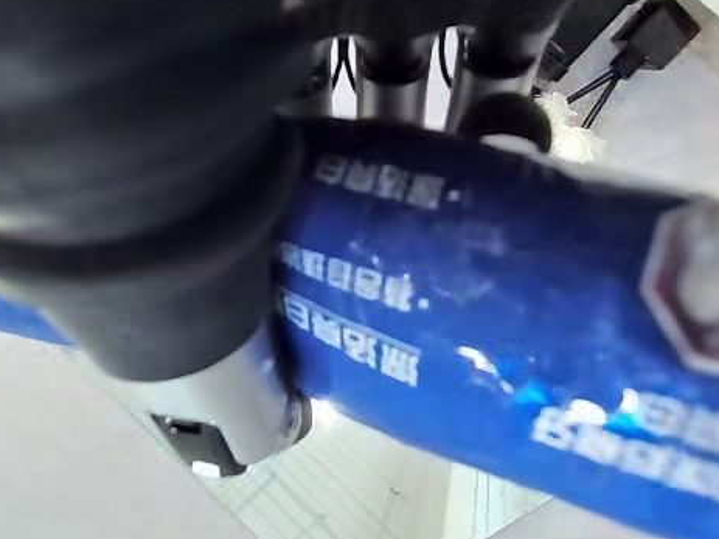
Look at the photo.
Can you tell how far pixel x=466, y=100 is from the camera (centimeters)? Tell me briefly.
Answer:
The range from the camera to pixel x=466, y=100 is 12.6 centimeters.
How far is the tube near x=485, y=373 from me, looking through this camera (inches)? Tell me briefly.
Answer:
Along the camera's viewing axis, the tube near x=485, y=373 is 2.7 inches out.
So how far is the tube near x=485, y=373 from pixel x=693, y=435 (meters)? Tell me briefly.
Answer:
The tube near x=485, y=373 and pixel x=693, y=435 are 0.025 meters apart.
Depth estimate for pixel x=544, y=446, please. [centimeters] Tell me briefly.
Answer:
Pixel x=544, y=446 lies at roughly 6.8 centimeters from the camera.
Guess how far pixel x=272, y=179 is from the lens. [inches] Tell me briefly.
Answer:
In this image, the depth of pixel x=272, y=179 is roughly 2.6 inches.
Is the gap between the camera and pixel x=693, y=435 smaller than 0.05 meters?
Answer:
No
